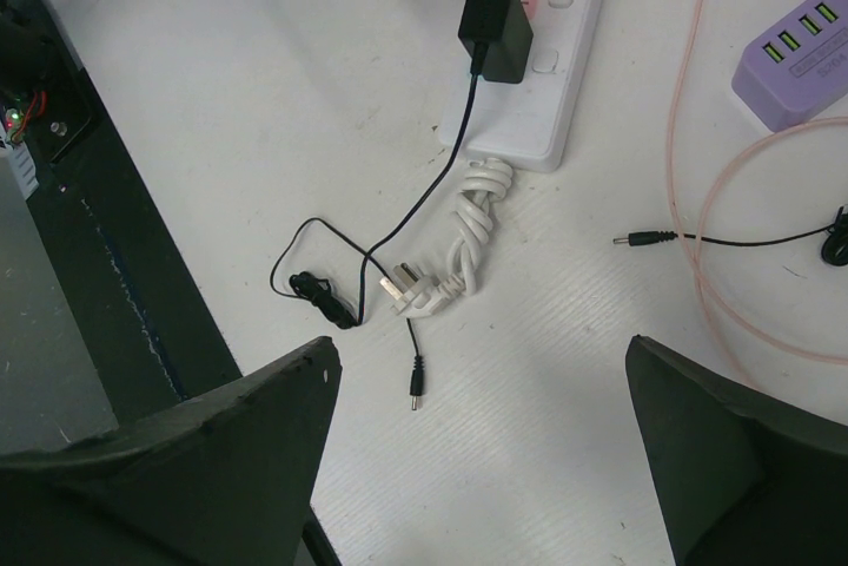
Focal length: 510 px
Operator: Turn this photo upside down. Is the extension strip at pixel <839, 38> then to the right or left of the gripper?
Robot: Left.
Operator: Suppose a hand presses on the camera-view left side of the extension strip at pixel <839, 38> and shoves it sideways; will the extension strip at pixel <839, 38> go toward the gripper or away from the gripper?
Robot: Away from the gripper.
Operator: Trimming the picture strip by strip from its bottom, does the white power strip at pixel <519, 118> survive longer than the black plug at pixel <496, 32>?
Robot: No.
